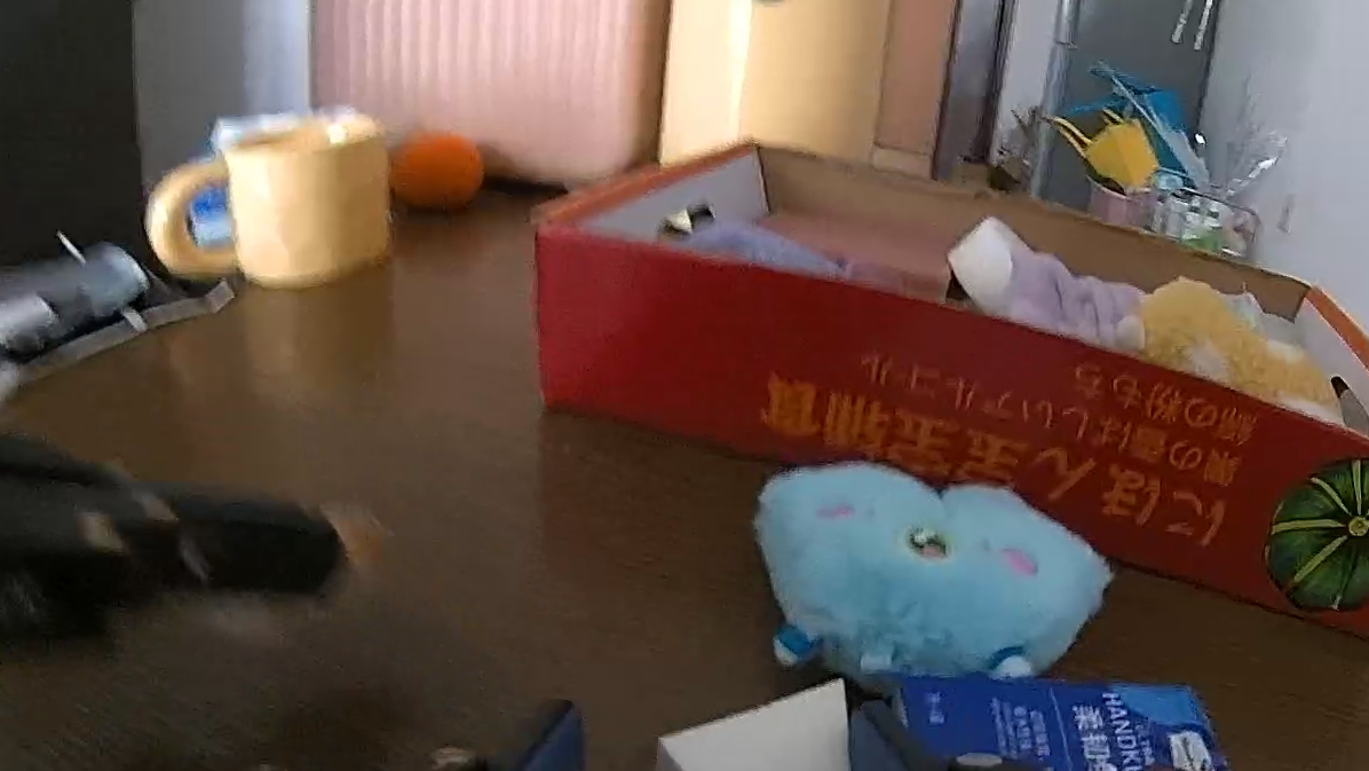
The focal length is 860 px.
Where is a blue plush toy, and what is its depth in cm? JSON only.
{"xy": [918, 581], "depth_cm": 18.6}
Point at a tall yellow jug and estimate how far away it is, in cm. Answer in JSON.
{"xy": [776, 13], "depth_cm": 43.1}
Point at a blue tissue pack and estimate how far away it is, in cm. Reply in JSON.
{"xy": [1060, 723], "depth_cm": 16.3}
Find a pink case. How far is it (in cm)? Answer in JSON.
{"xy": [489, 24], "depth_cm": 52.3}
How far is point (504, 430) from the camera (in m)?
0.298
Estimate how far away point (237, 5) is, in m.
2.795
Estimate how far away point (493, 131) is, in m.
0.569
